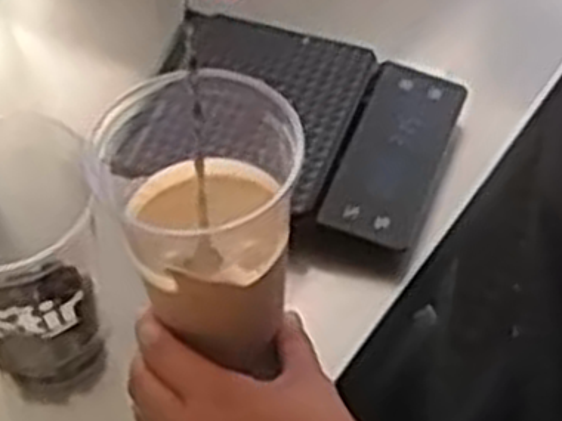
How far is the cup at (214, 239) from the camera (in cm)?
55.6
